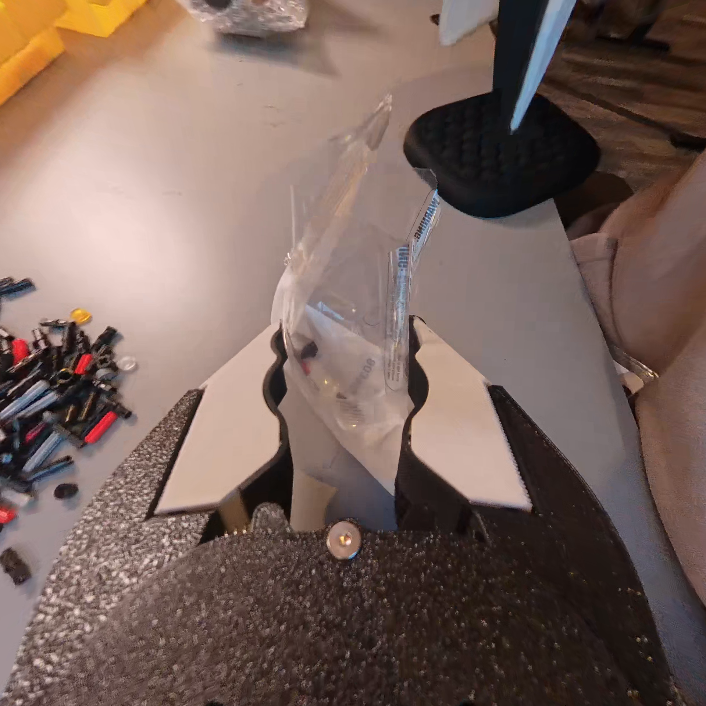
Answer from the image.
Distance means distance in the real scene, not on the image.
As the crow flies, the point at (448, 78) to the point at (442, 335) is 32.6 cm.
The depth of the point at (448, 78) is 33.0 cm.
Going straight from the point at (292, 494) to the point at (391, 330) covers 9.5 cm.
